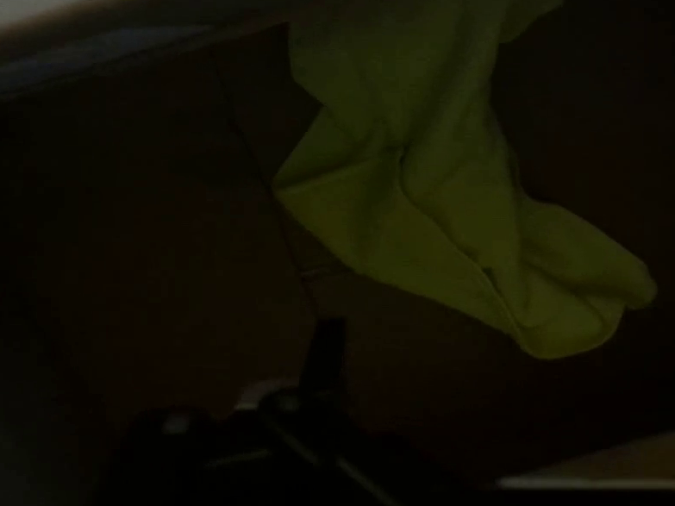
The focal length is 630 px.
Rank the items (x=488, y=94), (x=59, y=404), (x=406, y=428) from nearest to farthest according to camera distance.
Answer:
1. (x=488, y=94)
2. (x=59, y=404)
3. (x=406, y=428)

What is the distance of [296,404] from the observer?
0.12m

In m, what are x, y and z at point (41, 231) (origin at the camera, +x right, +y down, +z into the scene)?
(-0.181, -0.013, 0.411)

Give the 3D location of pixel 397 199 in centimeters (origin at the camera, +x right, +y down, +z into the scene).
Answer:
(3.5, -3.1, 36.2)

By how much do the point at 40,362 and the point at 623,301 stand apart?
1.231ft

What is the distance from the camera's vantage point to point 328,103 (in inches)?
14.07

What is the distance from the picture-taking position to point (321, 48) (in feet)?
1.12

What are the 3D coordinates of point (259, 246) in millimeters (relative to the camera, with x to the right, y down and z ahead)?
(-50, -4, 415)

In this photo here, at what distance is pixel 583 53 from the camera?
0.36 metres

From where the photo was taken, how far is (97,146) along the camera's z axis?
38.9 centimetres

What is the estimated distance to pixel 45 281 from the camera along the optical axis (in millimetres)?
424

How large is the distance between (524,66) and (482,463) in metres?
0.30

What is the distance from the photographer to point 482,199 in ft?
1.18

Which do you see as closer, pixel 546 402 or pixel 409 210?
pixel 409 210

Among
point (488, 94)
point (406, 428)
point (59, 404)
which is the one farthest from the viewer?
point (406, 428)

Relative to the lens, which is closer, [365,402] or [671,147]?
[671,147]

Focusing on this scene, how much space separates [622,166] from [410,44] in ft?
0.54

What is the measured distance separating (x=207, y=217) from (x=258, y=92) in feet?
0.28

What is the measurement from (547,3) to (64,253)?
326mm

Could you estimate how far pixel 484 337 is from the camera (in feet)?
1.45

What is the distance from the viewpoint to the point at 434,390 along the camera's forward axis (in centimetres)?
46.0

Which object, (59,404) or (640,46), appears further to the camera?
(59,404)

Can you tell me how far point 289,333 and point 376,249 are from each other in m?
0.10
